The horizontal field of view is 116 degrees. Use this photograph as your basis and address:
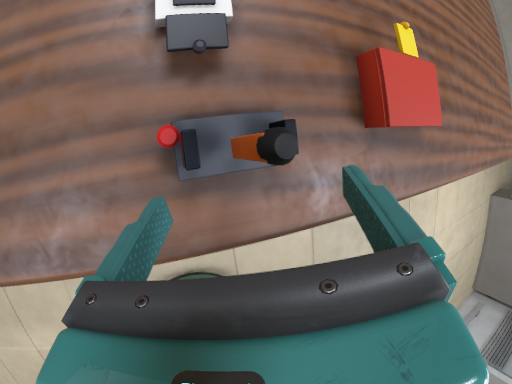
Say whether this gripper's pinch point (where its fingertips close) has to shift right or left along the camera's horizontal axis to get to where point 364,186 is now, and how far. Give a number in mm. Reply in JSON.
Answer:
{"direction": "right", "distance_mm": 56}

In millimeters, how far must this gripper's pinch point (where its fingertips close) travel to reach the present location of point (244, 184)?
188

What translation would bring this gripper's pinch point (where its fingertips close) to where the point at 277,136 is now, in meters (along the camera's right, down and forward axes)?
(0.016, -0.039, 0.012)

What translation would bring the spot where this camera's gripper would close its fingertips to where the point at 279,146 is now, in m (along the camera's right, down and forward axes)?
(0.018, -0.032, 0.013)

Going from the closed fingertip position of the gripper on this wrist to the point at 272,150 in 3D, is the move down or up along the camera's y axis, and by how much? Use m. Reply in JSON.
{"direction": "up", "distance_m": 0.030}

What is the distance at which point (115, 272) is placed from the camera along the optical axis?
0.09 meters

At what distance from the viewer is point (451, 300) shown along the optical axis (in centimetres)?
240.2

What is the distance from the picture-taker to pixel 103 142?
268 mm

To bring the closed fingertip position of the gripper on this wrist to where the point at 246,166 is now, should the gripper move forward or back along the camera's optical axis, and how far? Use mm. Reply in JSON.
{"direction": "forward", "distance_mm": 153}

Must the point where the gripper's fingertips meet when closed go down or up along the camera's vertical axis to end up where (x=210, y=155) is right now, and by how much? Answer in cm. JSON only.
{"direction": "up", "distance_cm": 4.5}

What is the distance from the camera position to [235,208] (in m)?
0.34

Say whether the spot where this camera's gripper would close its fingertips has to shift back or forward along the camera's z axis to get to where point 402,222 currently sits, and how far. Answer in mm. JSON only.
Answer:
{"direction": "back", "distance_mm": 65}

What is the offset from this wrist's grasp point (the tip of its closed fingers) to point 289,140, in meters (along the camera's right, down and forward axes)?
(0.025, -0.037, 0.015)

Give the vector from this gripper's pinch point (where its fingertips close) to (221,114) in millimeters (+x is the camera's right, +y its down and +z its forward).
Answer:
(-43, -102, 161)

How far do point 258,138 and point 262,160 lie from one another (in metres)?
0.02

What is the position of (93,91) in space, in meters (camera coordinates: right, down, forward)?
(-0.203, -0.125, 0.251)

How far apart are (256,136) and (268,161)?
2.4cm

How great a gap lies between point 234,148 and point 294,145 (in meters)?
0.10

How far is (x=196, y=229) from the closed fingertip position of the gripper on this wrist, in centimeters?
19.6

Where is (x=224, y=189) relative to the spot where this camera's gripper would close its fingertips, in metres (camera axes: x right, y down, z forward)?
(-0.040, -0.005, 0.179)
